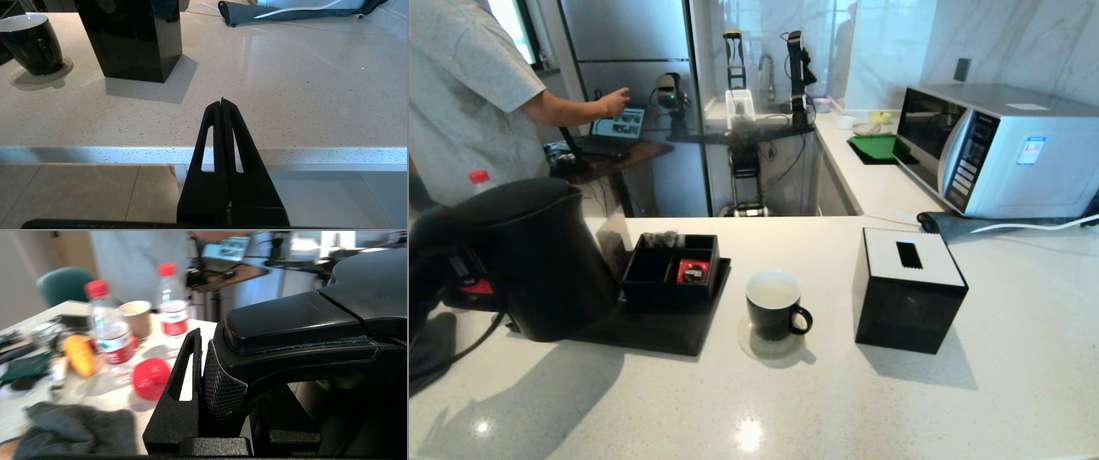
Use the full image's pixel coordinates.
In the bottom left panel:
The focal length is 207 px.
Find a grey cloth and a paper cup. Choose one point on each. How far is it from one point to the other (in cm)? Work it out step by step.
Grey cloth: at (79, 428), depth ≈ 31.3 cm
Paper cup: at (137, 317), depth ≈ 51.1 cm
Offset in the image plane ≈ 20.1 cm
Depth offset = 51.1 - 31.3 = 19.8 cm
Total distance = sqrt(offset in the image plane^2 + depth offset^2) = sqrt(20.1^2 + 19.8^2) = 28.2 cm
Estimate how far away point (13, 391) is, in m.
0.43
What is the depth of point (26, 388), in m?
0.42
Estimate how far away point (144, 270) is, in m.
0.78
